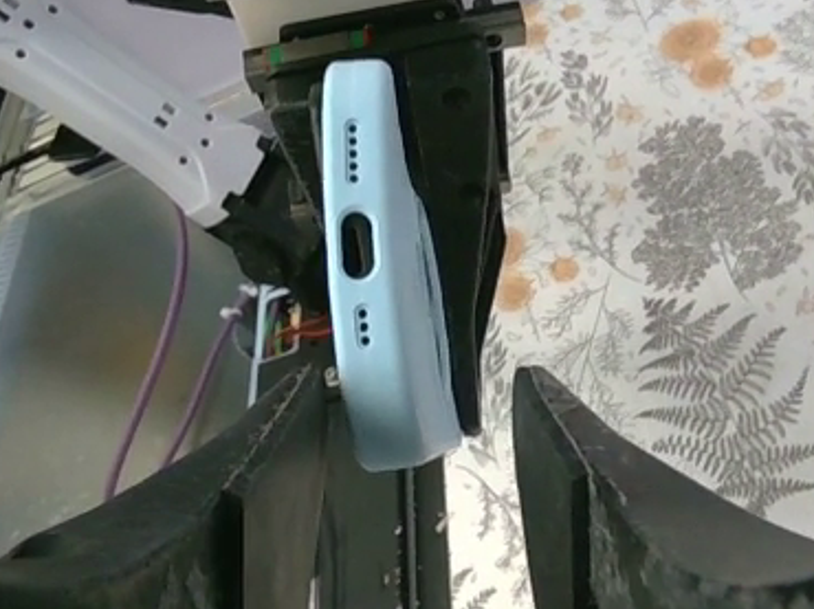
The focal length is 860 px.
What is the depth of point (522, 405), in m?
0.136
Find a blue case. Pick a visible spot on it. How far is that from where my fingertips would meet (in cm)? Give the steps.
Where the fingertips would meet: at (414, 389), depth ≈ 14.9 cm
Blue case: at (383, 280), depth ≈ 14.4 cm
Forward = object depth - fingertip depth = 14.4 - 14.9 = -0.5 cm
Right of the fingertips ≈ -0.5 cm
Down from the fingertips ≈ -1.9 cm
Straight-line distance = √(forward² + right² + down²) = √((-0.5)² + (-0.5)² + (-1.9)²) = 2.0 cm
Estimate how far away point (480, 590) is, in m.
0.508
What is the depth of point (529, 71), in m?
0.722
